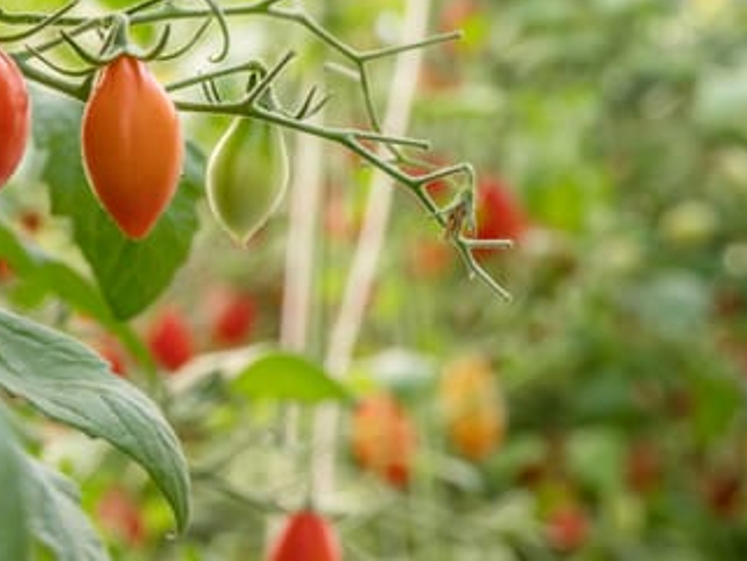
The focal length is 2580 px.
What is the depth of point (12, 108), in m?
0.566
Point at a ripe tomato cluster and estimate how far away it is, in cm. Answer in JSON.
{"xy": [1, 126], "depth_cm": 56.4}
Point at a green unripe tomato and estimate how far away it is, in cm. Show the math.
Pixel: (247, 175)
Edges: (236, 240), (257, 122)
Apparent size = sqrt((257 - 236)^2 + (240 - 122)^2) = 120 px
Physical size: about 3.1 cm
Depth = focal length * physical size / apparent size = 2580 * 3.1 / 120 = 66.7 cm
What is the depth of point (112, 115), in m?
0.576
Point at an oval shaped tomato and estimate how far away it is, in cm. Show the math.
Pixel: (131, 145)
Edges: (124, 57), (138, 238)
Apparent size = sqrt((138 - 124)^2 + (238 - 57)^2) = 182 px
Physical size: about 4.1 cm
Depth = focal length * physical size / apparent size = 2580 * 4.1 / 182 = 58.1 cm
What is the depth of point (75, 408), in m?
0.550
